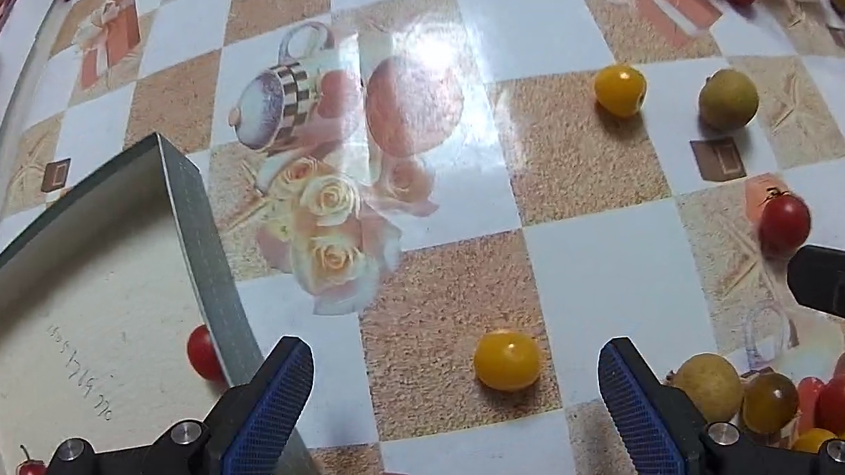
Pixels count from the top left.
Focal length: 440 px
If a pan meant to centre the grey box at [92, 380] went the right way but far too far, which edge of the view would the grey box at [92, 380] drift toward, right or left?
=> right
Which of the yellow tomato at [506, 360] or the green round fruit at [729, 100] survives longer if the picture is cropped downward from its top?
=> the yellow tomato
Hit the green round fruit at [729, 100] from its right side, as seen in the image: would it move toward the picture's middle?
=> yes
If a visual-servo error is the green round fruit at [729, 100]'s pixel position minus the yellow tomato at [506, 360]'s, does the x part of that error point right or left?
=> right
